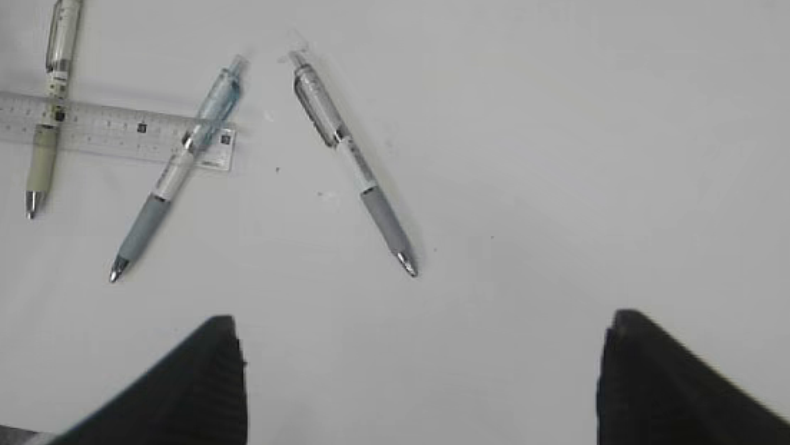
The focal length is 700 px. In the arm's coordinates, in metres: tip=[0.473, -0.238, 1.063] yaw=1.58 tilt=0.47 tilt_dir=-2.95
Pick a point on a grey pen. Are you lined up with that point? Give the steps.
Grey pen: at (312, 92)
Spot straight below the gripper: (455, 249)
Error right in the picture ≈ -0.082 m
Error up in the picture ≈ 0.091 m
Picture right, in the arm's axes = (cos(yaw), sin(yaw)) = (cos(1.58), sin(1.58)) = (-0.009, 1.000)
Picture up, in the arm's axes = (-sin(yaw), cos(yaw)) = (-1.000, -0.009)
Move = error right × picture right + error up × picture up = -0.082 × (-0.009, 1.000) + 0.091 × (-1.000, -0.009) = (-0.090, -0.083) m
Target = tip + move = (0.473, -0.238) + (-0.090, -0.083) = (0.383, -0.321) m
Length of the move = √((-0.090)² + (-0.083)²) = 0.122 m
Lined up (within 0.02 m)? 0.122 ≥ 0.02, so no
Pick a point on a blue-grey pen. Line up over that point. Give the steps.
Blue-grey pen: at (223, 98)
Spot straight below the gripper: (455, 249)
Error right in the picture ≈ -0.135 m
Error up in the picture ≈ 0.089 m
Picture right, in the arm's axes = (cos(yaw), sin(yaw)) = (cos(1.58), sin(1.58)) = (-0.009, 1.000)
Picture up, in the arm's axes = (-sin(yaw), cos(yaw)) = (-1.000, -0.009)
Move = error right × picture right + error up × picture up = -0.135 × (-0.009, 1.000) + 0.089 × (-1.000, -0.009) = (-0.088, -0.136) m
Target = tip + move = (0.473, -0.238) + (-0.088, -0.136) = (0.385, -0.374) m
Length of the move = √((-0.088)² + (-0.136)²) = 0.162 m
Lined up before moving (within 0.02 m)? 0.162 ≥ 0.02, so no
